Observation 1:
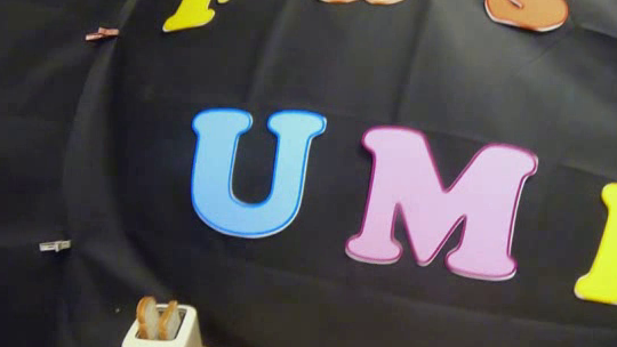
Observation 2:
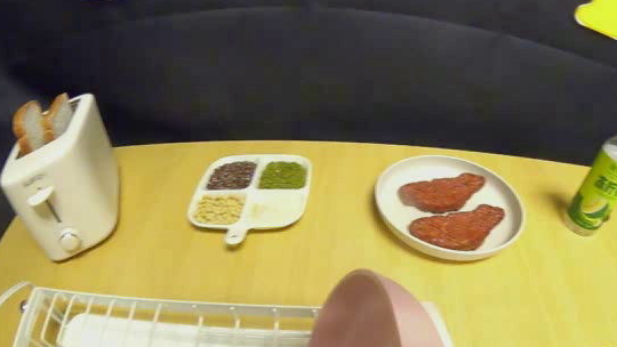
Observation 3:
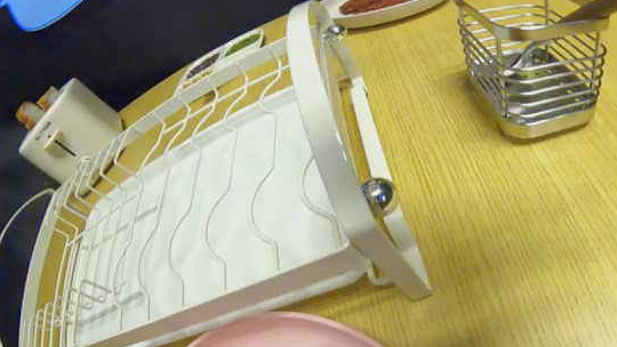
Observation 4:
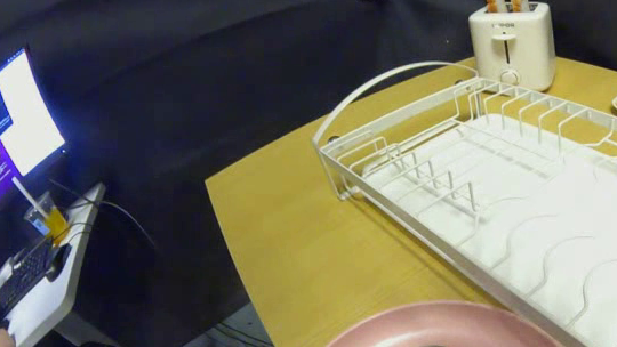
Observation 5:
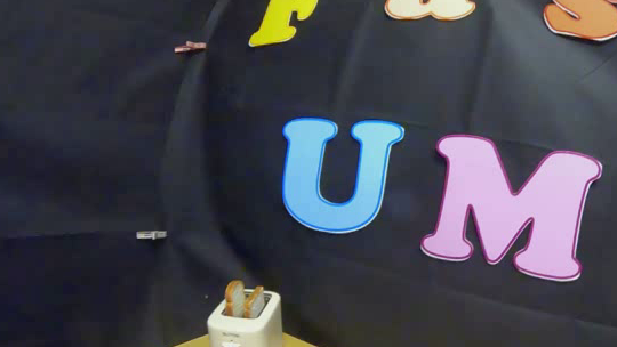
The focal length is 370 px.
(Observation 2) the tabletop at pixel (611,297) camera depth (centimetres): 31
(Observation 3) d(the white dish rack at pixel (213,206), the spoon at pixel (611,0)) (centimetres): 31
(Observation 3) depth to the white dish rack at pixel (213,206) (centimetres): 31
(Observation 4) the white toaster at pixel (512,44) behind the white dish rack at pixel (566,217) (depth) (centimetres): 20
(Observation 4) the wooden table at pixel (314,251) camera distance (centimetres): 36
